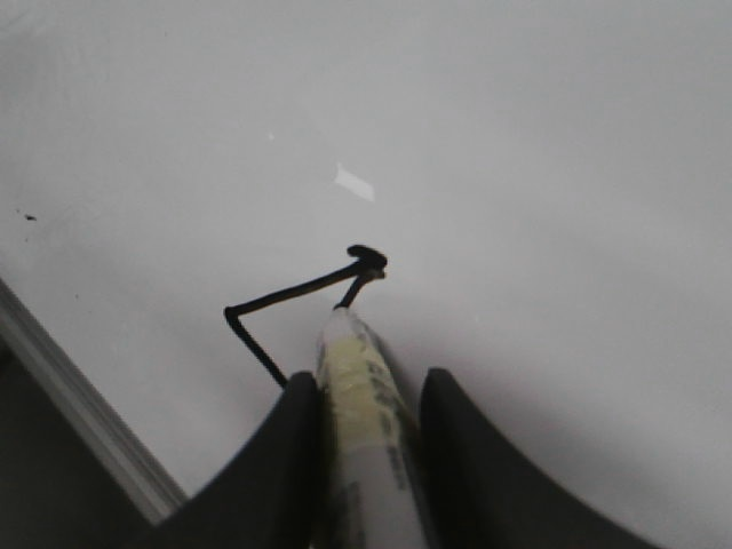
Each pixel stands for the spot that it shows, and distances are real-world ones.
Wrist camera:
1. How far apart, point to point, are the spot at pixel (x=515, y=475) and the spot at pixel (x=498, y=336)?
82 mm
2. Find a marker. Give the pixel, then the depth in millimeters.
(x=360, y=402), 86 mm
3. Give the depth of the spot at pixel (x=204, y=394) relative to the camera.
191 mm
